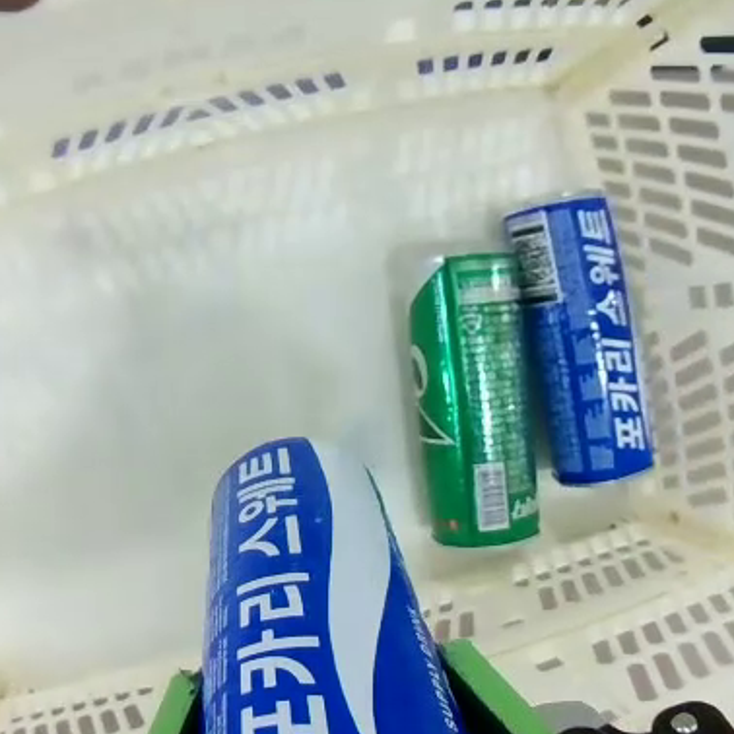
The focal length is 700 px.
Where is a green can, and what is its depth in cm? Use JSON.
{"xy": [468, 358], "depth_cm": 28.5}
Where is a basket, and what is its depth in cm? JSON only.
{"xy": [63, 247], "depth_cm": 30.3}
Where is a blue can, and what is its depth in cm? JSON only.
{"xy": [564, 241], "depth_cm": 28.0}
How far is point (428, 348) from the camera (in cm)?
29.4
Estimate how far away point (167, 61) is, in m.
0.193
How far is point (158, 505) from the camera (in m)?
0.328
